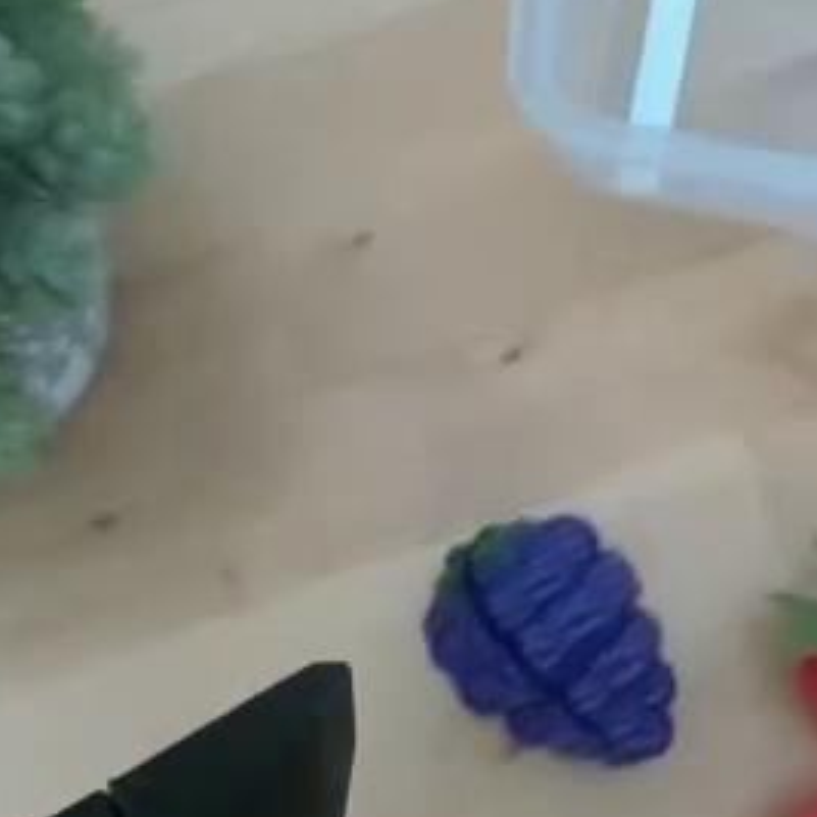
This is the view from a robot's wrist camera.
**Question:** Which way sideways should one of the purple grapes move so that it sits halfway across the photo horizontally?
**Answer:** Left.

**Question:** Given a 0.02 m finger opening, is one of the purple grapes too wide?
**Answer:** Yep.

